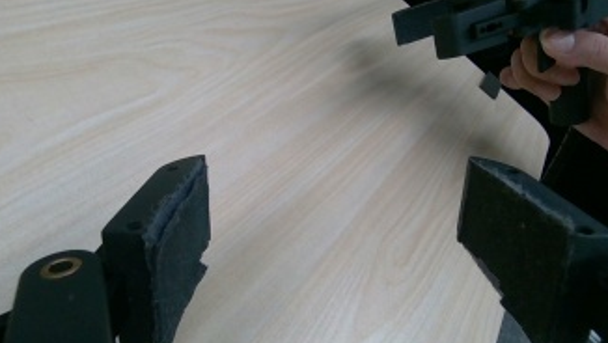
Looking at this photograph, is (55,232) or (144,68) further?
(144,68)

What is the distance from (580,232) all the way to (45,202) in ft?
0.57

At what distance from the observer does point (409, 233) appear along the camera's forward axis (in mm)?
243

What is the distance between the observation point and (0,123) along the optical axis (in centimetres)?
16.7

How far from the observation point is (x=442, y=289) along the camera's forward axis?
0.23 meters

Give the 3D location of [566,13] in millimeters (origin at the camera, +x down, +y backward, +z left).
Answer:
(-84, -213, -140)

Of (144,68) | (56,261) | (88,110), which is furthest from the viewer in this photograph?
(144,68)

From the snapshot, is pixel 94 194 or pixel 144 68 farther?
pixel 144 68

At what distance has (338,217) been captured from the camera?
225 millimetres

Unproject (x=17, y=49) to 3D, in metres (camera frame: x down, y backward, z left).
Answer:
(-0.058, -0.189, 0.137)

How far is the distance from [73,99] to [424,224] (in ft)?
0.68

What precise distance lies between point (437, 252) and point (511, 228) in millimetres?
171

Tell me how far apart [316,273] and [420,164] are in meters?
0.13

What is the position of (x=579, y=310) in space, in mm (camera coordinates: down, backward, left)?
(25, -72, -49)

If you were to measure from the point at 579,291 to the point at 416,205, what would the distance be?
191 millimetres

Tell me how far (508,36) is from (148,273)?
0.23m

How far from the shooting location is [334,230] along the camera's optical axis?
0.22 m

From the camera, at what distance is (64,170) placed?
6.64 inches

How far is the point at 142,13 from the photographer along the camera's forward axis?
0.795 ft

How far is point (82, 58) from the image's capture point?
20.4 centimetres

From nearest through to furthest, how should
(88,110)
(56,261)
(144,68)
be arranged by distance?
1. (56,261)
2. (88,110)
3. (144,68)

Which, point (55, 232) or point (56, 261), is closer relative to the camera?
point (56, 261)

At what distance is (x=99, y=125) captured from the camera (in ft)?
0.62
